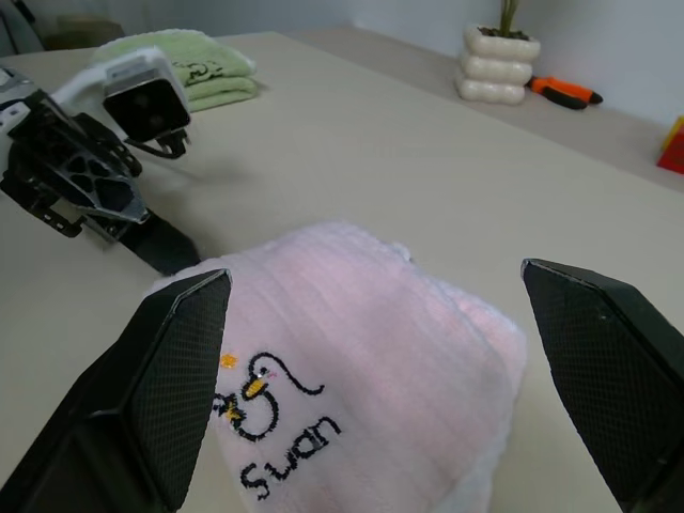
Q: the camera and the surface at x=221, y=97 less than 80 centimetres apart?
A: Yes
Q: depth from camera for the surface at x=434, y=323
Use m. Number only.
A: 0.198
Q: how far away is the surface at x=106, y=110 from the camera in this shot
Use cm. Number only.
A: 23.8
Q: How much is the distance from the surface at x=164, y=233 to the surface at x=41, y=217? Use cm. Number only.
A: 6.1
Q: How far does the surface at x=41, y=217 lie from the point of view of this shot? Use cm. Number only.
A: 21.9
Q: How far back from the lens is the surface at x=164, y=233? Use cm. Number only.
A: 23.6
